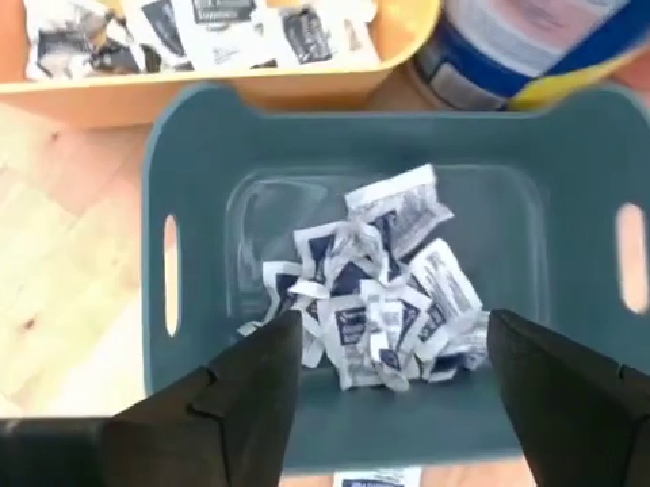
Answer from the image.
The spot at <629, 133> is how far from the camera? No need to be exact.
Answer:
approx. 18 cm
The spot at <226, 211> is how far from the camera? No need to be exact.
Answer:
approx. 23 cm
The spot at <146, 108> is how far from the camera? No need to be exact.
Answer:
approx. 21 cm
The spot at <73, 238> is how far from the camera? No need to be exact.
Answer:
approx. 23 cm
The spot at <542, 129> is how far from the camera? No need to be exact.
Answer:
approx. 21 cm
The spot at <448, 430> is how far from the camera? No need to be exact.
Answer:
approx. 17 cm
